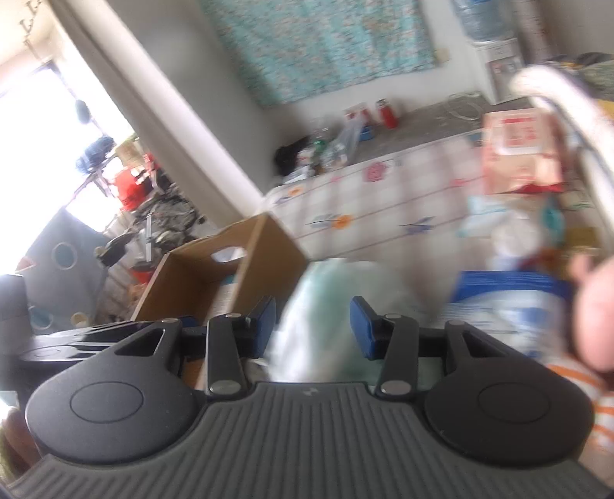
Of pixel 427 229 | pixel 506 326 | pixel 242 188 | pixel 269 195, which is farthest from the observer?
pixel 242 188

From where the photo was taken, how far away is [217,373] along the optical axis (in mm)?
62

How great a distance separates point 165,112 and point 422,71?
5.213 feet

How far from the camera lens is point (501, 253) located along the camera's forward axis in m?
0.252

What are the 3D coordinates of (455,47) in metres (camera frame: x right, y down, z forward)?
(0.876, -1.182, 1.242)

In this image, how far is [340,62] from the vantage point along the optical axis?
1547 mm

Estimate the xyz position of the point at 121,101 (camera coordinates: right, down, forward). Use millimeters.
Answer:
(-1108, -859, 1299)

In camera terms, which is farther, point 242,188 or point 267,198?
point 242,188

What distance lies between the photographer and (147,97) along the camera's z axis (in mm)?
1388

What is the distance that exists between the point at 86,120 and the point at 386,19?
2308 millimetres

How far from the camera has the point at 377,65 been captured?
1.505 meters

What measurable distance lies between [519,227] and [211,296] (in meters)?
0.581

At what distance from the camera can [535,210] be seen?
0.270 metres

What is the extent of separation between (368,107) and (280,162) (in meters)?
0.717

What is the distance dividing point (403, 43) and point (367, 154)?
746 mm

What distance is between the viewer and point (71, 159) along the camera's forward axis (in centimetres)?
191.4

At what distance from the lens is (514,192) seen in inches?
12.59

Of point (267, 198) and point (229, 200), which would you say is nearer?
point (267, 198)

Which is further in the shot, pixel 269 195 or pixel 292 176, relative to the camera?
pixel 292 176

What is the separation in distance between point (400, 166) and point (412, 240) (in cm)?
20.2

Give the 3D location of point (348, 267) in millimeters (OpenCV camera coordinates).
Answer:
(43, 19, 298)

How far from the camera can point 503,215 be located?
28.0cm

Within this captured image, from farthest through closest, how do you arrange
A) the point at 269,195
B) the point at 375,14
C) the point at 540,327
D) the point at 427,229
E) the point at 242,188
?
the point at 242,188
the point at 375,14
the point at 269,195
the point at 427,229
the point at 540,327
